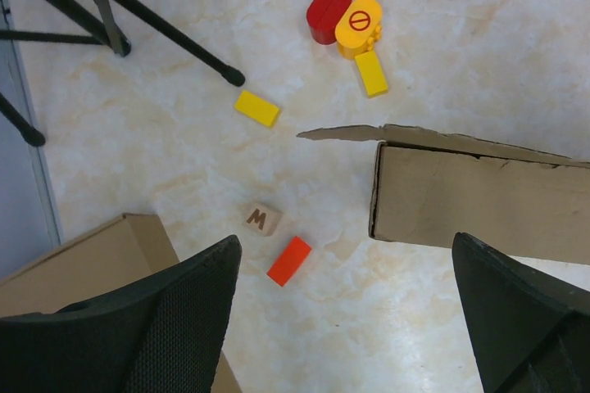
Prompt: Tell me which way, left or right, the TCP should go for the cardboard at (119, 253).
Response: left

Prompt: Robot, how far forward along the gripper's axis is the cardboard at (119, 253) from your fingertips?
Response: 10.6 cm

